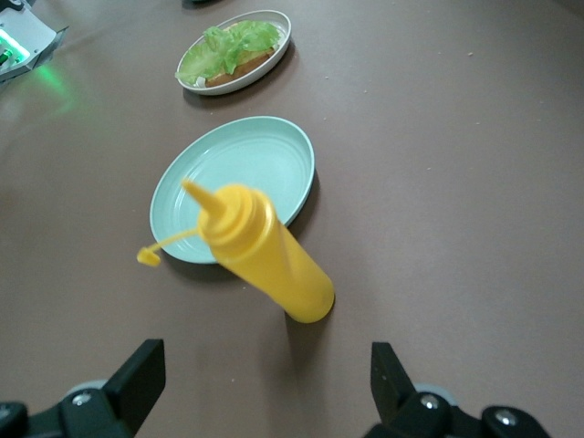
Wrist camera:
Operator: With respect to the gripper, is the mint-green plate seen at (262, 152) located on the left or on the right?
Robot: left
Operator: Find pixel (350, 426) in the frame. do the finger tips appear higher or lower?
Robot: higher
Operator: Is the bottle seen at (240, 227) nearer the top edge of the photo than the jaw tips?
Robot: yes
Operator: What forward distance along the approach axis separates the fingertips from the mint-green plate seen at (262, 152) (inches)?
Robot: 10.7 inches
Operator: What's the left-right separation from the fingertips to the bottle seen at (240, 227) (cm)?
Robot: left 1.6 centimeters
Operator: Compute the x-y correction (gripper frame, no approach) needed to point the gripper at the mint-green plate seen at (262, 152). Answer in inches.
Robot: left 1.0 inches / up 4.3 inches
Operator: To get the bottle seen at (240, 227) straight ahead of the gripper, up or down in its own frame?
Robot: up
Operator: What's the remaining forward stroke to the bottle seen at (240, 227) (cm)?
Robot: 2.0 centimeters
